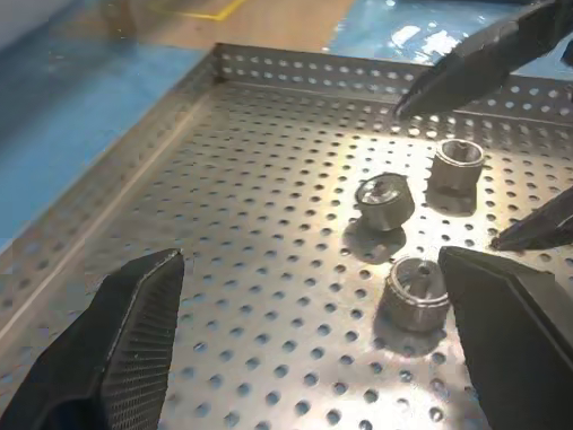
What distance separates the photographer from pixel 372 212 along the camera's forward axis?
0.926ft

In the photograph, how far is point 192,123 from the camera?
39.9 cm

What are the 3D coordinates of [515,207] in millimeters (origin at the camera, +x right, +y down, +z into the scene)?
(156, -5, 305)

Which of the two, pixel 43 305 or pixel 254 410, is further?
pixel 43 305

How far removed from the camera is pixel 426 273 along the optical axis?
244 mm

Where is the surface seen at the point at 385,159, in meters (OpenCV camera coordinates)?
(0.076, -0.042, 0.345)

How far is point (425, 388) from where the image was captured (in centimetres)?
21.0

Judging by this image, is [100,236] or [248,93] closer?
[100,236]

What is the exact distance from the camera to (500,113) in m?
0.393

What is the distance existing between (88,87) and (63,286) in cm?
26.5

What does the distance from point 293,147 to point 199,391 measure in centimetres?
21.7

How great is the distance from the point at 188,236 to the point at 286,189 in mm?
81

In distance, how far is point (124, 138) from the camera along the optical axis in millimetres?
333

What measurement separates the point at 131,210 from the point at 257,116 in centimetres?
15.3

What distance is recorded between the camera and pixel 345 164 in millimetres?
343

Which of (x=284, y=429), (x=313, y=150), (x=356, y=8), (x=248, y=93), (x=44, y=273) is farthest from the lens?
(x=356, y=8)

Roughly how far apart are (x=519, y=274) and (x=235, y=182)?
268 mm

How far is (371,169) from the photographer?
335 mm

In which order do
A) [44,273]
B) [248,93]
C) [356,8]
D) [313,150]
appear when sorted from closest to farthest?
[44,273]
[313,150]
[248,93]
[356,8]

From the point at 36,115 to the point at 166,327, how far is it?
0.401 meters

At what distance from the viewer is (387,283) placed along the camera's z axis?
0.787ft

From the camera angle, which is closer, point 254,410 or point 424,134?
point 254,410

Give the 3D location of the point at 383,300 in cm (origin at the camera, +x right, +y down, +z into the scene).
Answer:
(5.4, 4.8, 24.7)
